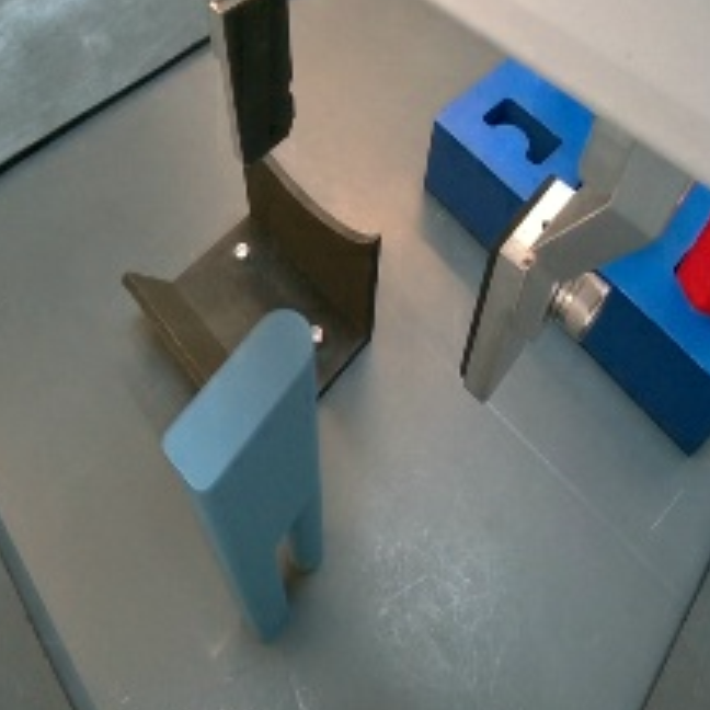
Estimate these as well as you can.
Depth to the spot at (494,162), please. roughly 347 mm
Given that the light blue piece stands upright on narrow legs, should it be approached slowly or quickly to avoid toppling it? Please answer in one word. Slowly
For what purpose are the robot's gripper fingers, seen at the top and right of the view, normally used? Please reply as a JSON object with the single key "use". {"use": "grasping and holding objects"}
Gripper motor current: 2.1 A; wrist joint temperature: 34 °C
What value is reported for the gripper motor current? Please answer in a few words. 2.1 A
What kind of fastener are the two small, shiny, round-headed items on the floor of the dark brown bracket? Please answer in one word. Screws
